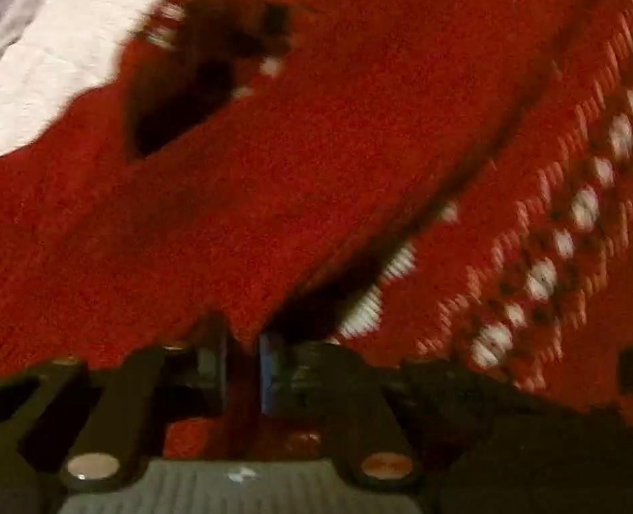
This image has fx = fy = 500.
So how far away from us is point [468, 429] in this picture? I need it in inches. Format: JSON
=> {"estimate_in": 2.9}
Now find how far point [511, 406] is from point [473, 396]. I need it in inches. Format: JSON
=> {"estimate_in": 0.3}
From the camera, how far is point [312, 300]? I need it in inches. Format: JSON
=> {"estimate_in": 5.7}
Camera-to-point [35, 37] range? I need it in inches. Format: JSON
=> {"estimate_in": 10.3}
